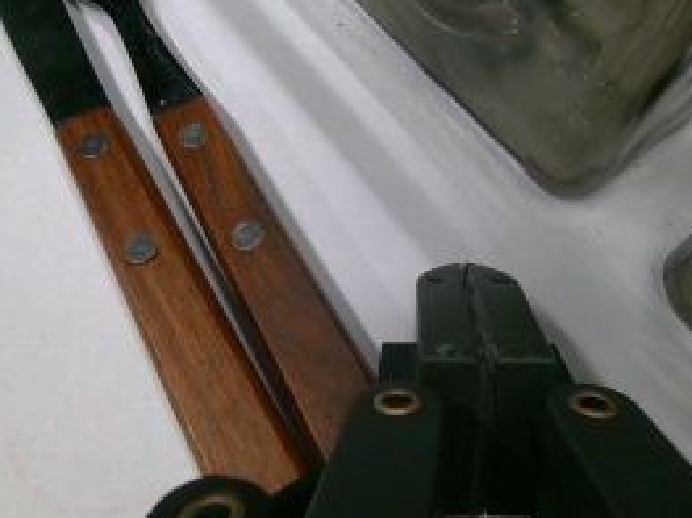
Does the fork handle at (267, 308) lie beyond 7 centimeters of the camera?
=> yes
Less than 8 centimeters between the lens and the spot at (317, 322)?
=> no
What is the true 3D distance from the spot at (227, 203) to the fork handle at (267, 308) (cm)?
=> 2.4 centimeters
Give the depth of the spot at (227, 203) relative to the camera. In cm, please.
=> 11.4 centimeters
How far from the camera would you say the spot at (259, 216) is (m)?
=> 0.113 meters
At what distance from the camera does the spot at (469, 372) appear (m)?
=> 0.073 meters
